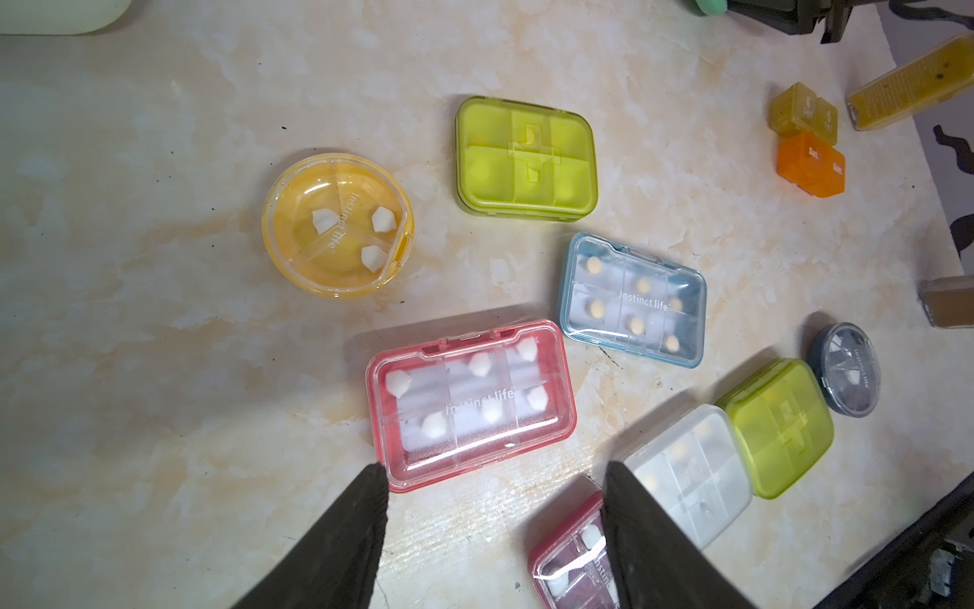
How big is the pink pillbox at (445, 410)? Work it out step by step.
True size ≈ 11.5 cm
Edges: (372, 426), (570, 384)
Size in the image = √((570 − 372)² + (426 − 384)²) = 202 px
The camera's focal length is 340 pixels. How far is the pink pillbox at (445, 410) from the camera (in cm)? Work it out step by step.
Depth = focal length × true size / size in the image = 340 × 11.5 / 202 = 19.4 cm
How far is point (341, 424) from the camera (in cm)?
18.4
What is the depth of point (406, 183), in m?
0.214
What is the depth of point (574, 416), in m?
0.207
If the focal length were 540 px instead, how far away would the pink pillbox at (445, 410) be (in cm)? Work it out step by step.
Depth = focal length × true size / size in the image = 540 × 11.5 / 202 = 30.7 cm
